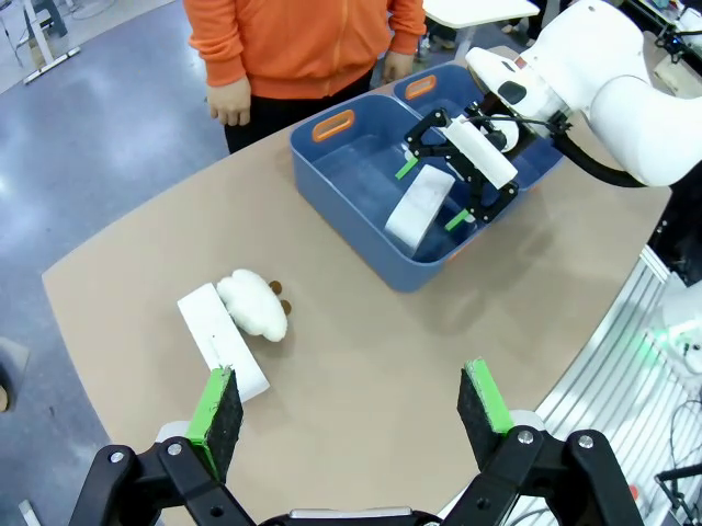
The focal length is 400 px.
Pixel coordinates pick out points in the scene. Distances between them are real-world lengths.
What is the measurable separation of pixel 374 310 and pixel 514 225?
0.288 m

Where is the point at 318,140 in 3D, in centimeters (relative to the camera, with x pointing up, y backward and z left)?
(19.6, -58.8, 4.9)

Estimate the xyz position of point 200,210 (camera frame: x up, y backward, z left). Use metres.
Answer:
(0.087, -0.563, 0.225)

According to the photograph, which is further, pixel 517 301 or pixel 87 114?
pixel 87 114

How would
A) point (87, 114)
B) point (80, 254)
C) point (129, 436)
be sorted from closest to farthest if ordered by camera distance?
point (129, 436) → point (80, 254) → point (87, 114)

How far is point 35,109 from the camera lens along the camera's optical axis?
1822 millimetres

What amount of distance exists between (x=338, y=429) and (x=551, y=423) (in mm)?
421

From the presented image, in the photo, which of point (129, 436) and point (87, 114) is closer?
point (129, 436)

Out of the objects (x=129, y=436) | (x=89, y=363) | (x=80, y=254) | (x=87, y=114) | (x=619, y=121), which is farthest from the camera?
(x=87, y=114)

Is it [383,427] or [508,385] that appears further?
[508,385]

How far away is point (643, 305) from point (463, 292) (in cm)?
56.8

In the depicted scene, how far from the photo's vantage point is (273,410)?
1.462 ft

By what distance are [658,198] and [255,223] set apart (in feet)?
2.882

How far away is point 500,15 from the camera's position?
1038 mm

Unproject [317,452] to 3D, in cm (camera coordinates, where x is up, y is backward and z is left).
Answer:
(-21.3, -42.9, 3.8)

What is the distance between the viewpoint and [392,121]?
2.033 feet

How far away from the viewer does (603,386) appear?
0.657 m

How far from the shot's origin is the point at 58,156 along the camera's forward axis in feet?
5.410

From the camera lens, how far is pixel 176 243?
53.2 cm

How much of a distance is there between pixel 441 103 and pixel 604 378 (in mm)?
642

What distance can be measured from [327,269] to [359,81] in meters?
0.507

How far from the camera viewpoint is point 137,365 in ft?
1.465

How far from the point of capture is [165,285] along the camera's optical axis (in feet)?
1.646
